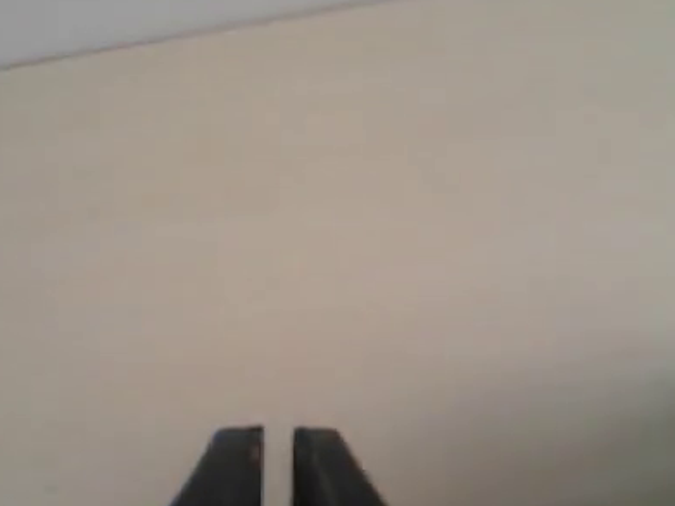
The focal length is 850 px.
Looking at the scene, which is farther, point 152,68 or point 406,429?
point 152,68

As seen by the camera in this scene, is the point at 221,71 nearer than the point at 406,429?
No

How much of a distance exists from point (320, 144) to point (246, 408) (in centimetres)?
14.4

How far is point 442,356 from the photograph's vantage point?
0.40m

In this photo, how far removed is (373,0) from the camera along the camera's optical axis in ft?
1.57

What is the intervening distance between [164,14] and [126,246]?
0.412 feet

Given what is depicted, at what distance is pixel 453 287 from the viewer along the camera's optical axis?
16.14 inches

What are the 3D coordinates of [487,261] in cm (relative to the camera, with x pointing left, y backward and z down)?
(-7.2, -41.8, 0.4)

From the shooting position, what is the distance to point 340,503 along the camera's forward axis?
93 millimetres

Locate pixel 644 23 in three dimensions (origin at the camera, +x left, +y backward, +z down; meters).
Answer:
(-0.168, -0.488, -0.126)

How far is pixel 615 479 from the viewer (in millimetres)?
376

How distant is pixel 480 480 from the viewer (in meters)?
0.37

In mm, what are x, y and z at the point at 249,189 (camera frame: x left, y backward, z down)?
(44, -425, -32)

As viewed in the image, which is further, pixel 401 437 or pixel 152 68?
pixel 152 68

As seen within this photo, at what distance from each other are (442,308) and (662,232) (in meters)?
0.12

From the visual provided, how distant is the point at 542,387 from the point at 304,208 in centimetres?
14.0

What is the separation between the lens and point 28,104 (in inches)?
17.20

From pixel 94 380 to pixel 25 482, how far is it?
0.169 ft

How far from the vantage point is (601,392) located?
39.4cm

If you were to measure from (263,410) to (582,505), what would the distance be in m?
0.14

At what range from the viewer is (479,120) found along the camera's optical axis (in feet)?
1.49
